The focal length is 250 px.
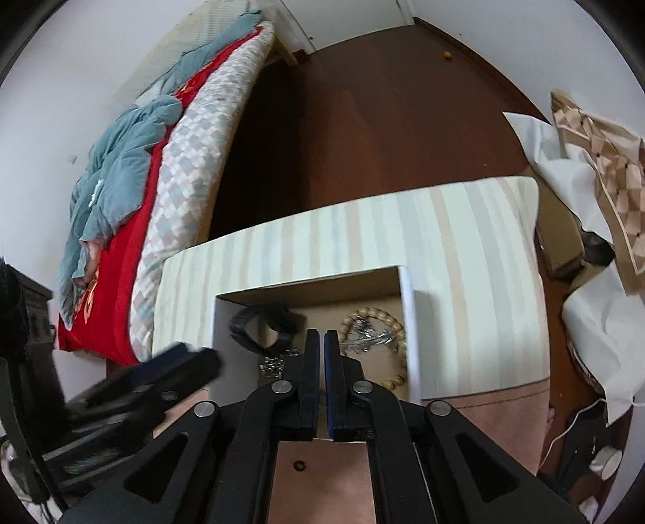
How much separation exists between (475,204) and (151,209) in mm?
616

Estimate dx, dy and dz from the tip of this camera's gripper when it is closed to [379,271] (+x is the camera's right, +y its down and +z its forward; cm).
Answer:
(3.9, -3.9, 3.6)

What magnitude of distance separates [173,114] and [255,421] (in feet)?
2.969

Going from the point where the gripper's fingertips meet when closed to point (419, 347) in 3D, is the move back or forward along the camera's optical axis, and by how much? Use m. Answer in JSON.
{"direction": "forward", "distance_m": 0.070}

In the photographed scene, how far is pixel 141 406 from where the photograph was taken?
0.077m

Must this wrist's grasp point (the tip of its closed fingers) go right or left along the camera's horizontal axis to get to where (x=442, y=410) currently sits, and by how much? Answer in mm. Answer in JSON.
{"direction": "right", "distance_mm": 37}

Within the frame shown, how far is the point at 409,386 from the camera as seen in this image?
5.21 inches

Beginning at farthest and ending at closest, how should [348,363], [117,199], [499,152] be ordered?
1. [499,152]
2. [117,199]
3. [348,363]

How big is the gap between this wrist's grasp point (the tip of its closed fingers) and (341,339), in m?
0.101

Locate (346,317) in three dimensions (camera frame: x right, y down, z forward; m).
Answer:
(0.025, 0.040, 0.233)

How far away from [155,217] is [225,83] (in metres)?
0.603

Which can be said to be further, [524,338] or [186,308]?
[186,308]

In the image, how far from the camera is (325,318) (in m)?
0.245

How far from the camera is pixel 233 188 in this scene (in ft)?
3.706

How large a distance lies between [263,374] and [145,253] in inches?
14.80

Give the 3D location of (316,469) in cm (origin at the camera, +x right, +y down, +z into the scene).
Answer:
(-0.4, 20.0, 19.8)

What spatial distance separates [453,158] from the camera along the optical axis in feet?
2.281

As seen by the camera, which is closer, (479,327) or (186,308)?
(479,327)

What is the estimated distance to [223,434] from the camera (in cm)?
6.1

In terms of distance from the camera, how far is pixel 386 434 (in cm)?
5.6

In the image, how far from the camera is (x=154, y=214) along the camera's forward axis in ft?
1.517

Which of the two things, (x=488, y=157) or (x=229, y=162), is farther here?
(x=229, y=162)

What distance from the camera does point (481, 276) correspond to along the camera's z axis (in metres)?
0.191

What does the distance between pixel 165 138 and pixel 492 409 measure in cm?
92.3

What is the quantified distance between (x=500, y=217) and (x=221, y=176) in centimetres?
61.2

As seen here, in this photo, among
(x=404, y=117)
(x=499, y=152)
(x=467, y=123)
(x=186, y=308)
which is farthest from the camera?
(x=404, y=117)

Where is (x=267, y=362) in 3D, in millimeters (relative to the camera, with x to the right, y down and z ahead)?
(-58, 95, 254)
